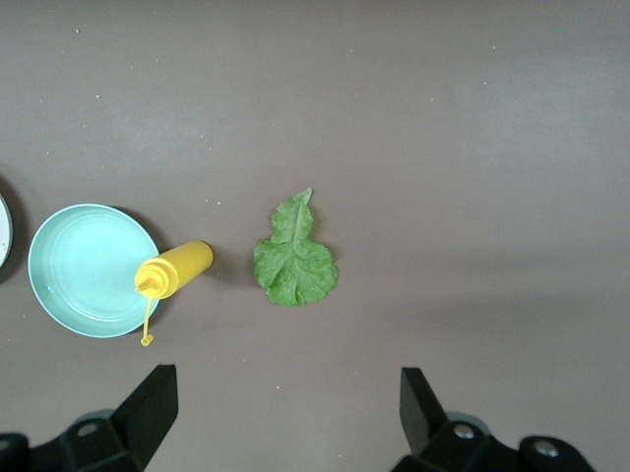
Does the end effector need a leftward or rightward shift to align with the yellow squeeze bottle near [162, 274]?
left
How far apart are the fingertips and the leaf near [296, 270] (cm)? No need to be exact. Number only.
38
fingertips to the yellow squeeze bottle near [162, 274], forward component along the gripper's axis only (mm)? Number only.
246
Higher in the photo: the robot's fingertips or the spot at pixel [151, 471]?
the robot's fingertips
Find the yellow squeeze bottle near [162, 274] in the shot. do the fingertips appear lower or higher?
lower
